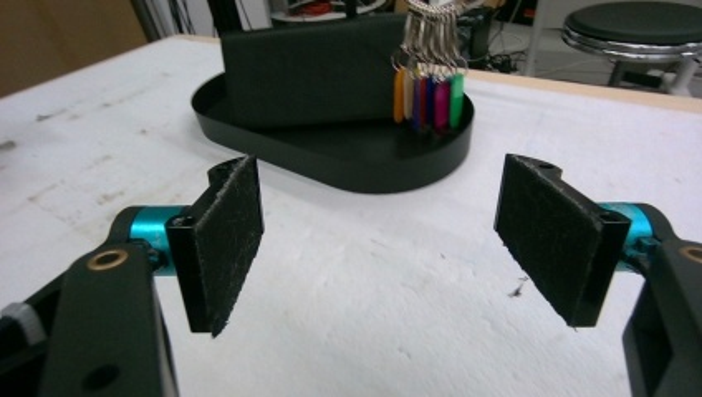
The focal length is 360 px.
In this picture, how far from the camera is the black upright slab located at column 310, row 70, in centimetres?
Around 34 cm.
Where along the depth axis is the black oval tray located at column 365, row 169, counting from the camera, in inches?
10 in, roughly.
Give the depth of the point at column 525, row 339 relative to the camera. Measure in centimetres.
Depth: 18 cm.
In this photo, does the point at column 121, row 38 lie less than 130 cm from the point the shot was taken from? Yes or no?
no
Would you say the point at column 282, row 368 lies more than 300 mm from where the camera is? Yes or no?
no
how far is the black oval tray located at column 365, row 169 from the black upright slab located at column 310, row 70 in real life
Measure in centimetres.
My estimate is 14 cm.
